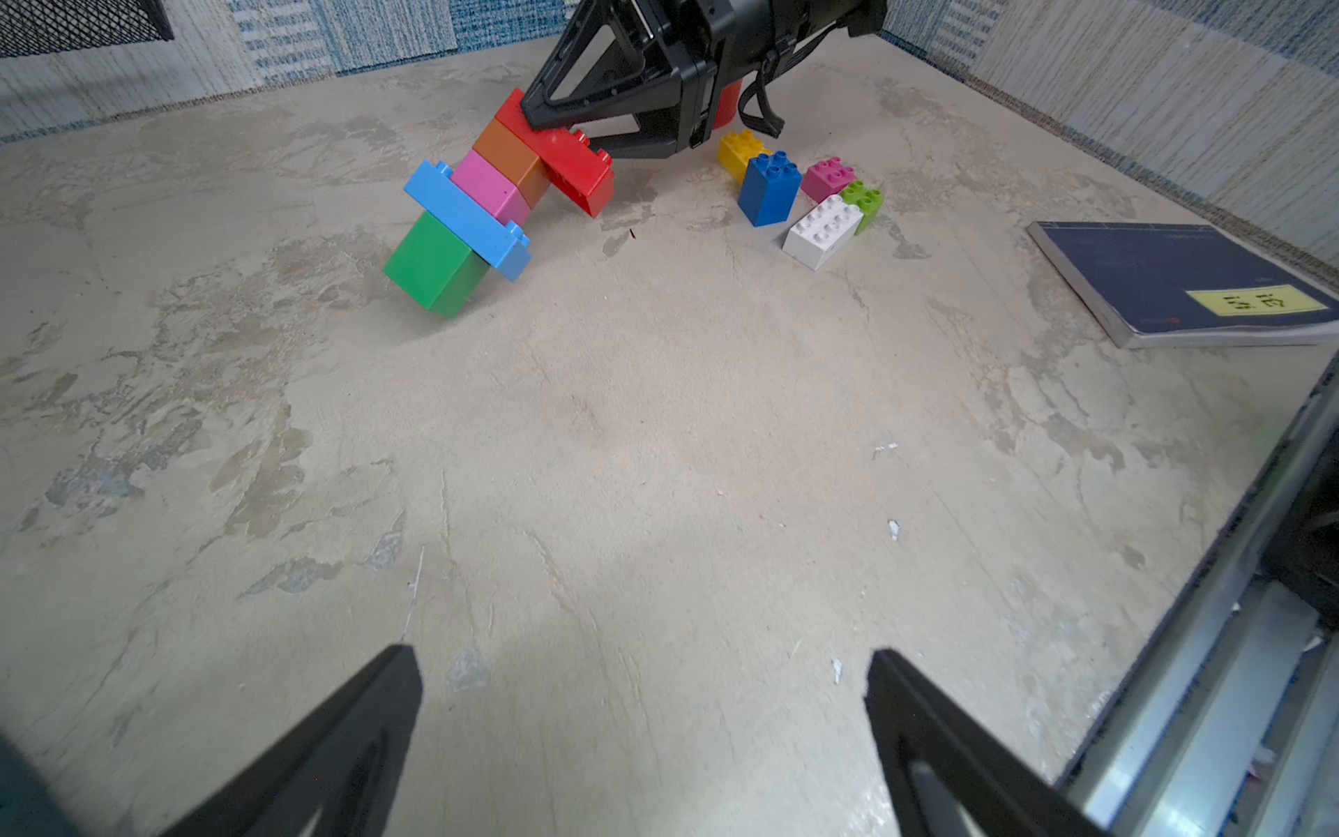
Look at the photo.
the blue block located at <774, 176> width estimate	4.2 centimetres
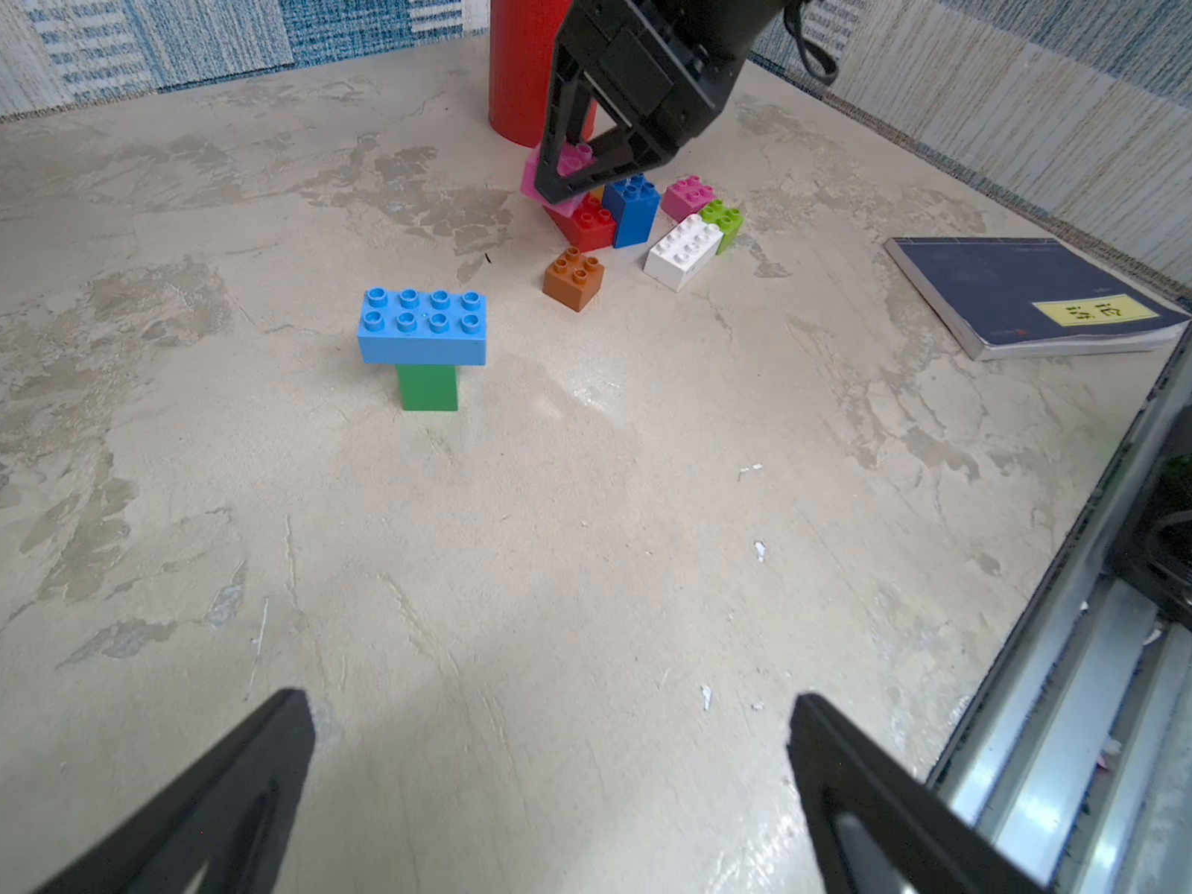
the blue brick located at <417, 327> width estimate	3.6 centimetres
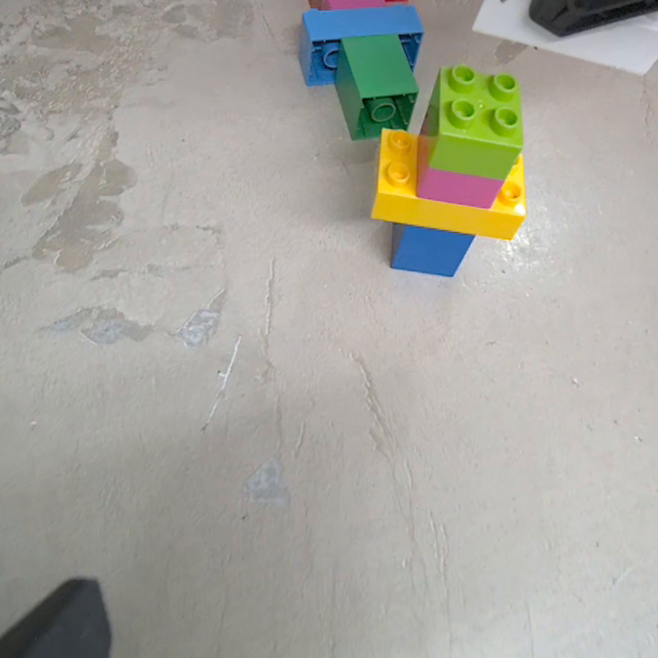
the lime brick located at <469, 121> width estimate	3.5 centimetres
